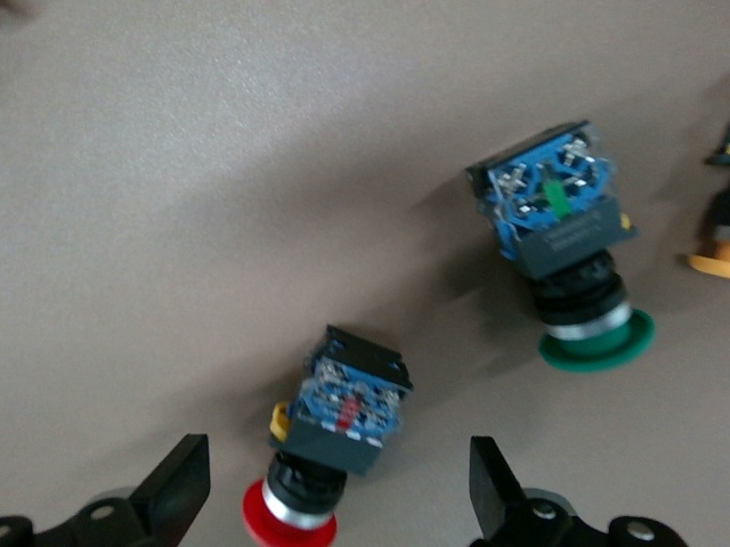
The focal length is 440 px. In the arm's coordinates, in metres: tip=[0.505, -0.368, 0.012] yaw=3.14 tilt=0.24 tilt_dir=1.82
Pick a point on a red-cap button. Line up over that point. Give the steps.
Red-cap button: pixel (342, 416)
Where the gripper would land: (340, 445)
Gap right in the picture ≈ 0.001 m
Gap up in the picture ≈ 0.019 m
Picture right, in the arm's axes = (cos(yaw), sin(yaw)) = (cos(3.14), sin(3.14)) = (-1.000, 0.002)
Picture up, in the arm's axes = (-sin(yaw), cos(yaw)) = (-0.002, -1.000)
Move = gap right · picture right + gap up · picture up = 0.001 · (-1.000, 0.002) + 0.019 · (-0.002, -1.000) = (-0.001, -0.019) m
New position = tip + move = (0.505, -0.368) + (-0.001, -0.019) = (0.504, -0.387) m
Length of the move = √((-0.001)² + (-0.019)²) = 0.019 m
Lined up before the move (within 0.02 m)? 0.019 < 0.02, so yes
